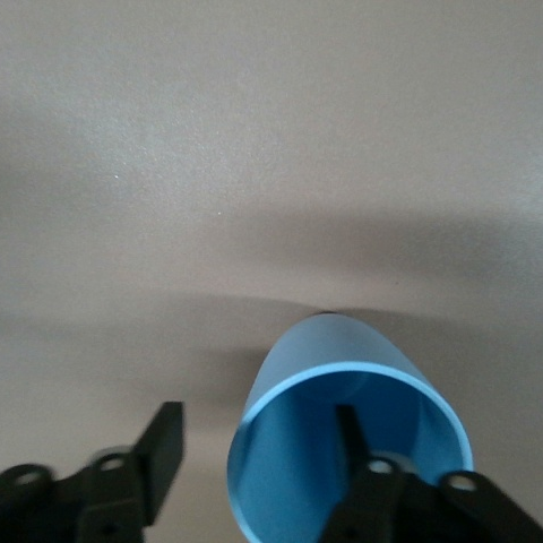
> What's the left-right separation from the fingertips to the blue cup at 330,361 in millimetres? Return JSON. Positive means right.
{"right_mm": 25}
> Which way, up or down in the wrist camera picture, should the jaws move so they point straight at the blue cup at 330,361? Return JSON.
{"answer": "up"}
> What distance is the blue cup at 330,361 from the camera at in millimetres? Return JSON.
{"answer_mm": 141}
